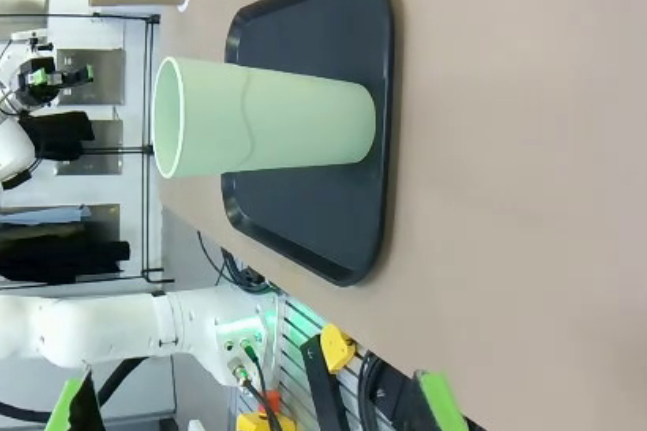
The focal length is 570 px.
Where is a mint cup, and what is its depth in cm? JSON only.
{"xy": [224, 119], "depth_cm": 37.4}
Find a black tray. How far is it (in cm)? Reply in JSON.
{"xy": [329, 26], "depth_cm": 48.3}
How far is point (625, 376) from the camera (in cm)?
23.7
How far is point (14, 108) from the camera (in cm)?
104.6
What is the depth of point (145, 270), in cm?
423.7
